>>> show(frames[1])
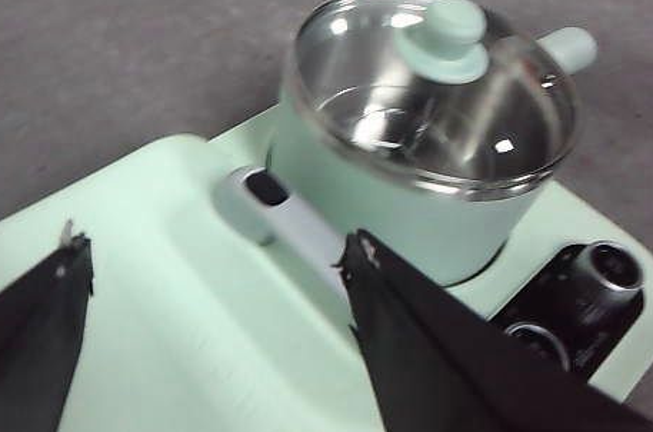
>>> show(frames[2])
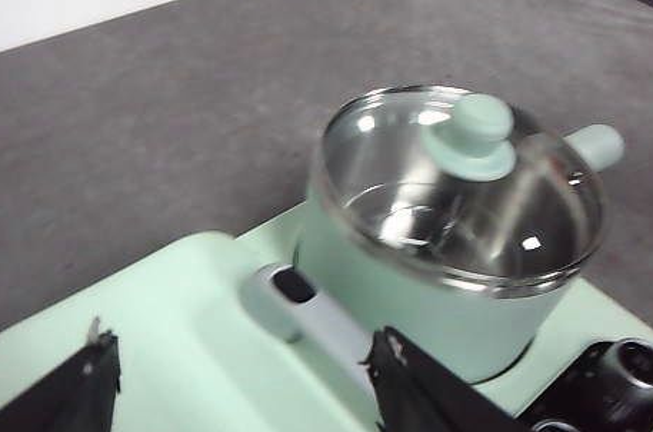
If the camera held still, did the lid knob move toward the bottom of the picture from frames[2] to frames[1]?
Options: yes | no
no
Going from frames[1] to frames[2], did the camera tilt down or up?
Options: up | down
up
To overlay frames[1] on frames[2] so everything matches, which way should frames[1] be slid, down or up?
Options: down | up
down
